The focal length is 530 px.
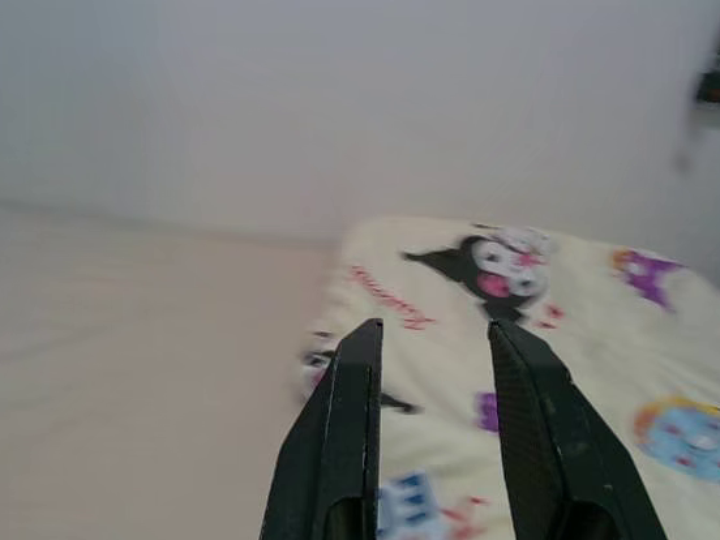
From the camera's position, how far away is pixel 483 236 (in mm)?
849

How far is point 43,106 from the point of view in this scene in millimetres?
930

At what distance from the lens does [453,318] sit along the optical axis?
2.343 ft

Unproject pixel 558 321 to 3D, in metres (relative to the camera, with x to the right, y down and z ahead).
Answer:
(0.279, 0.072, 0.727)

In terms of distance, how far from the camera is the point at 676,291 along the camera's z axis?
785 mm

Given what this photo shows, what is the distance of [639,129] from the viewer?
0.84 metres

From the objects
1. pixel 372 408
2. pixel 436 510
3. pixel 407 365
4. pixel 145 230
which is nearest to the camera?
pixel 372 408

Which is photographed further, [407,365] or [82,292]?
[82,292]

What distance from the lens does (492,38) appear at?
81.1 cm

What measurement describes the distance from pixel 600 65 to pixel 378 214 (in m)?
0.43

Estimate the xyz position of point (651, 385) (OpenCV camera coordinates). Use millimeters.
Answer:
(354, 140, 623)

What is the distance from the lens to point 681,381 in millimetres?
630

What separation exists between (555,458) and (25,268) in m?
0.96

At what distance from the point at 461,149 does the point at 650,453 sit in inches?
21.38

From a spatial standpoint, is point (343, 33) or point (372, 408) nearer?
point (372, 408)

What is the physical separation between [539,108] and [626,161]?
0.18 meters

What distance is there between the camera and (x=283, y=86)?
87.0 cm

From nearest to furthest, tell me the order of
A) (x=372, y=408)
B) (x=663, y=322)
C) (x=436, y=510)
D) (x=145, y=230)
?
(x=372, y=408)
(x=436, y=510)
(x=663, y=322)
(x=145, y=230)

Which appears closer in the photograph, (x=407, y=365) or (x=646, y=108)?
(x=407, y=365)

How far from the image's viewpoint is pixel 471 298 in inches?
29.67

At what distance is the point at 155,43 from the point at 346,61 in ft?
1.02

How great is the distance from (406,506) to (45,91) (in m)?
0.91

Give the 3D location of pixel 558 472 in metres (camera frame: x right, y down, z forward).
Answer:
(0.027, 0.027, 0.070)
